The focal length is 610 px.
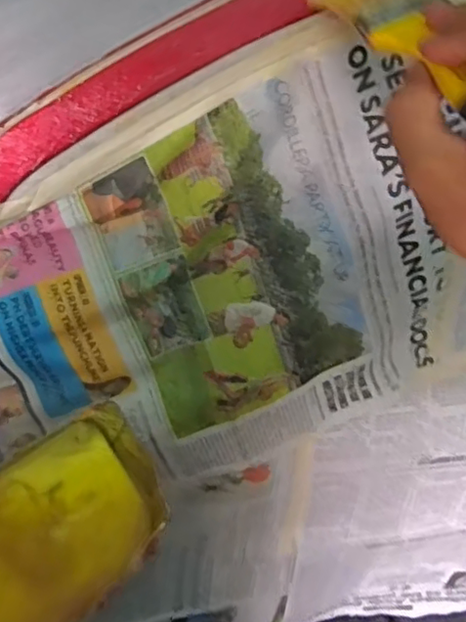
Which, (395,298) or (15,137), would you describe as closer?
(15,137)

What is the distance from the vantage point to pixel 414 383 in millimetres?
563

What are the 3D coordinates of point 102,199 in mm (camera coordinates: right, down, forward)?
(-89, -76, 402)

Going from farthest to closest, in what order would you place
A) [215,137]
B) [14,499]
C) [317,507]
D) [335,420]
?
1. [317,507]
2. [335,420]
3. [14,499]
4. [215,137]

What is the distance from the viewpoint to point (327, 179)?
0.436 meters

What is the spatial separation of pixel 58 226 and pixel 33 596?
0.807 feet

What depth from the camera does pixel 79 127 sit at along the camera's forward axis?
1.228ft

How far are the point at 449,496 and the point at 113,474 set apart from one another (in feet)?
1.123

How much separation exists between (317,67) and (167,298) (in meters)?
0.194

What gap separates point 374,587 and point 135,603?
31.8cm

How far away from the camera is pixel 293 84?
0.395 m

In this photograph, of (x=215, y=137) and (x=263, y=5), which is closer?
(x=263, y=5)

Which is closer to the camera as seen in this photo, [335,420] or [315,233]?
[315,233]

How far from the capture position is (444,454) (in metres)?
0.597

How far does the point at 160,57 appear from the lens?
1.189 feet

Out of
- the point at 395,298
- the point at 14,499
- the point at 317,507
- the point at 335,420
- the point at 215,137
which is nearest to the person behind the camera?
the point at 215,137

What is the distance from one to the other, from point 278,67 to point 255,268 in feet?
0.479

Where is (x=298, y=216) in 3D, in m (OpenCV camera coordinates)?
(0.046, -0.070, 0.446)

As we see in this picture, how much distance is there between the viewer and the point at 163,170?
40.6cm

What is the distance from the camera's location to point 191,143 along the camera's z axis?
397 millimetres

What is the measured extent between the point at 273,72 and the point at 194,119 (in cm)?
5.9

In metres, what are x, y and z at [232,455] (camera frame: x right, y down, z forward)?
(-0.004, 0.113, 0.533)

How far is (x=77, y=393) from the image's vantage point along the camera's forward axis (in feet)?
1.538
